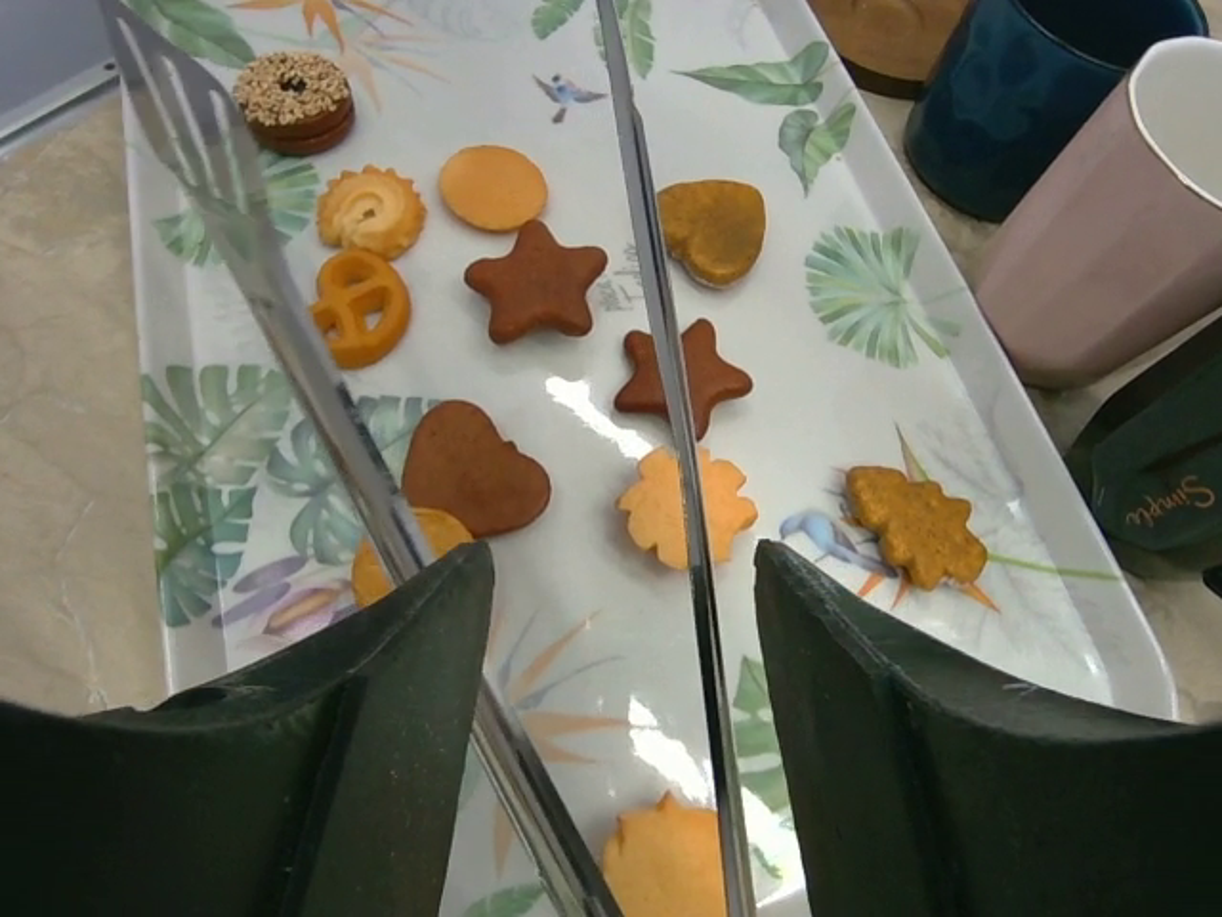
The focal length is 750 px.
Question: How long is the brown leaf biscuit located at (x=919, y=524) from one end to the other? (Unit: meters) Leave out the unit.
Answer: 0.056

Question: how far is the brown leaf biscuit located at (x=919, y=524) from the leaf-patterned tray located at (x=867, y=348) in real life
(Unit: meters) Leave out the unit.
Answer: 0.079

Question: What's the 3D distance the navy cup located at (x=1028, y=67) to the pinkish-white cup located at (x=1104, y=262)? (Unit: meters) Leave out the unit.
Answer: 0.098

